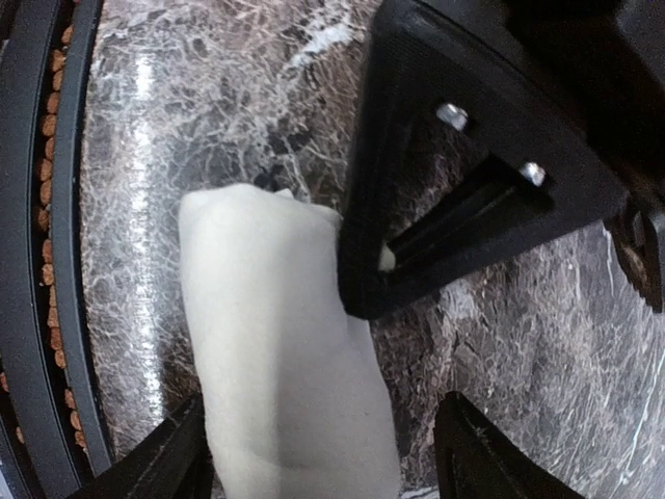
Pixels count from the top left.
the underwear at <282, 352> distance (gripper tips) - 3.6 cm
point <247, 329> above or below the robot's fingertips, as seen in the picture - above
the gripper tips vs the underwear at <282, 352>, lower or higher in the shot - lower
